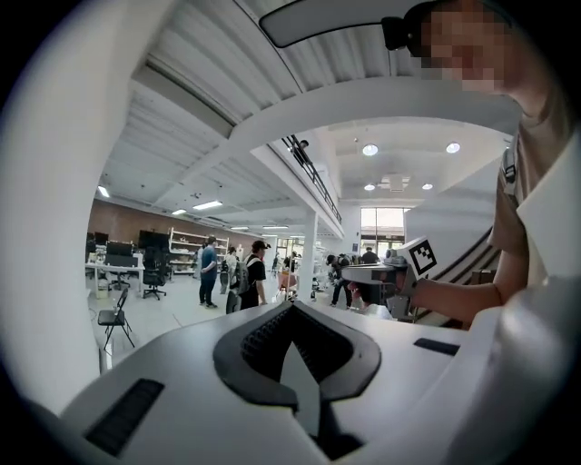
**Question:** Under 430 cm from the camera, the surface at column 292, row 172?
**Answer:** Yes

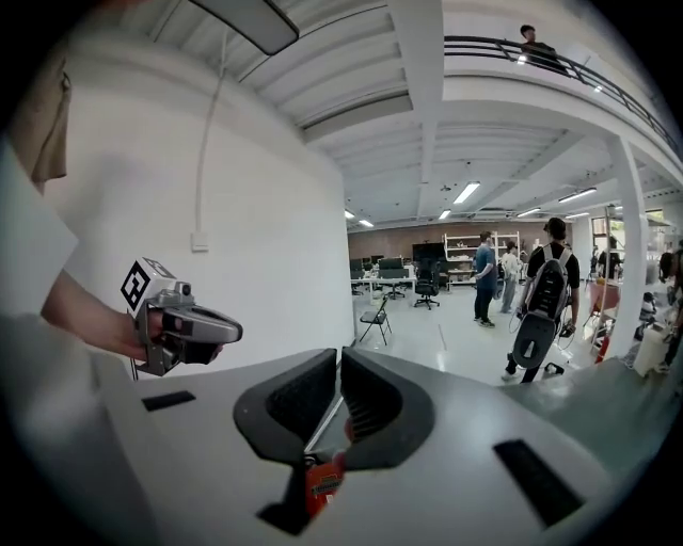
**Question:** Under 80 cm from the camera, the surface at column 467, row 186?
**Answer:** No

